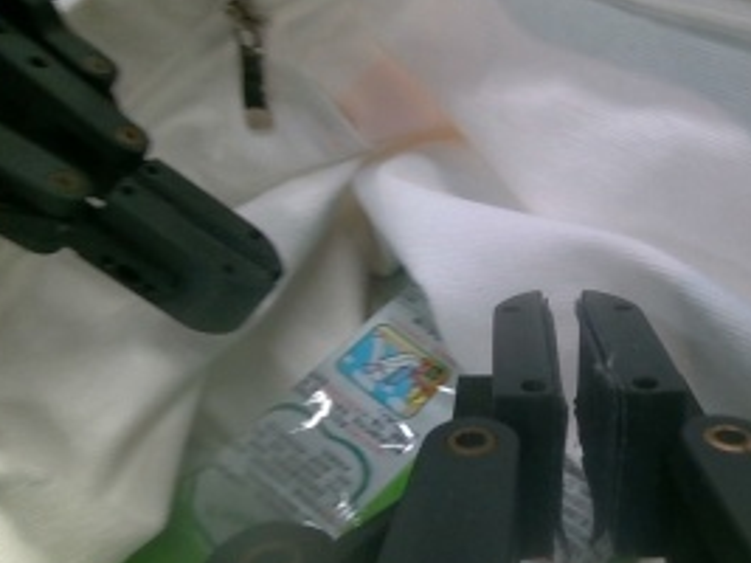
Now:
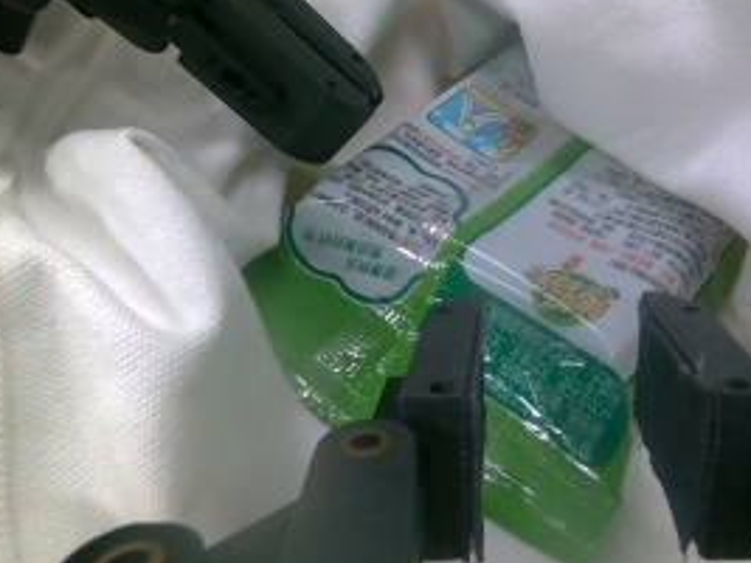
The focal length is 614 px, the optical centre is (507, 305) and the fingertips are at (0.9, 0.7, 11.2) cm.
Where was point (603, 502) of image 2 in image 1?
out of view
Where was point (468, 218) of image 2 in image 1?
[368, 499]
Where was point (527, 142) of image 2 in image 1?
[436, 389]
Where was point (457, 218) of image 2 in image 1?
[355, 501]
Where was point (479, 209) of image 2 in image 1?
[381, 486]
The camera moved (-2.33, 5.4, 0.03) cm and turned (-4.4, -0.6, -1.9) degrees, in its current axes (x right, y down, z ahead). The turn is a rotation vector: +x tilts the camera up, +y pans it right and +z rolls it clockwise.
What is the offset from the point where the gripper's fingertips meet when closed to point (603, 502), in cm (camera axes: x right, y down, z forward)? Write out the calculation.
In image 1: out of view, so can't triangulate
Estimated depth ≈ 11.8 cm
Right of the camera = (x − centre x) × depth ÷ focal length = (603 − 507) × 11.8 ÷ 614 = 1.8 cm
Down from the camera = (y − centre y) × depth ÷ focal length = (502 − 305) × 11.8 ÷ 614 = 3.8 cm
From the fingertips = (right, down, depth) − fingertips = (1.8, 3.8, 11.8) − (0.9, 0.7, 11.2) = (0.9, 3.1, 0.6) cm
Between the fingers? no
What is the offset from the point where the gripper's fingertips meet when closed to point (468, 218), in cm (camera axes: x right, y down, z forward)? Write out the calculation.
In image 1: (368, 499)
Lens distortion: small
With the camera's turn undone = (368, 499) rotated by (4.4, 0.6, 1.9) degrees = (372, 443)
Shift in y = 443 − 218 = 225 px
Pixels from centre = 443 − 305 = 138 px
Depth = (focal length × move down − pixels from centre × move ahead) ÷ shift = (614 × 5.4 − 138 × 0.03) ÷ 225 = (3315.6 − 4.14) ÷ 225 = 3311.46 ÷ 225 = 14.7 cm
Right of the camera = (x − centre x) × depth ÷ focal length = (468 − 507) × 14.7 ÷ 614 = -0.9 cm
Down from the camera = (y − centre y) × depth ÷ focal length = (218 − 305) × 14.7 ÷ 614 = -2.1 cm
From the fingertips = (right, down, depth) − fingertips = (-0.9, -2.1, 14.7) − (0.9, 0.7, 11.2) = (-1.8, -2.8, 3.5) cm
Between the fingers? no
